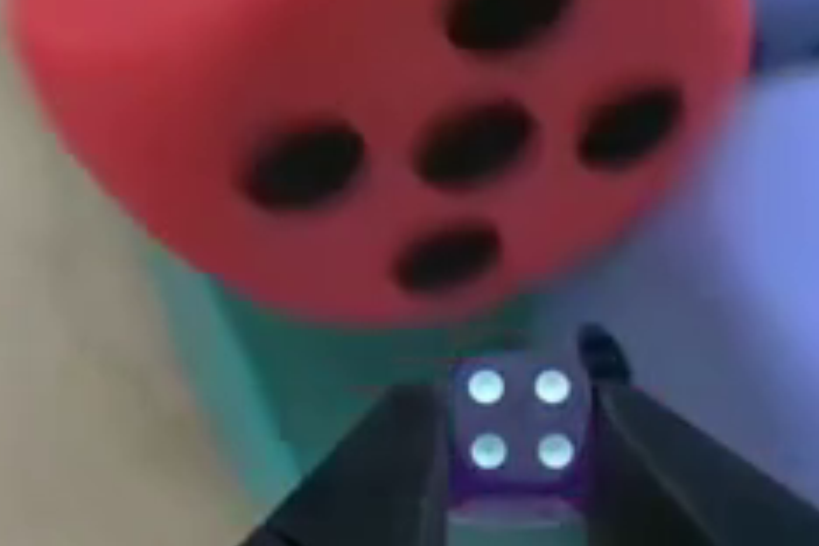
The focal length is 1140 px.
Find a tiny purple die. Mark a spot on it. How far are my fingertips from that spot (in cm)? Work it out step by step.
Where the fingertips would meet: pixel (507, 429), depth ≈ 10.9 cm
Tiny purple die: pixel (519, 393), depth ≈ 10.2 cm
Ahead = object depth − fingertip depth = 10.2 − 10.9 = -0.7 cm
Right of the fingertips ≈ 0.0 cm
Down from the fingertips ≈ -0.4 cm
Straight-line distance = √(ahead² + right² + down²) = √((-0.7)² + 0.0² + (-0.4)²) = 0.8 cm
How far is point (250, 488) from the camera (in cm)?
21.5
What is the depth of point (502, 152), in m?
0.15
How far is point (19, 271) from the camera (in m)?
0.23
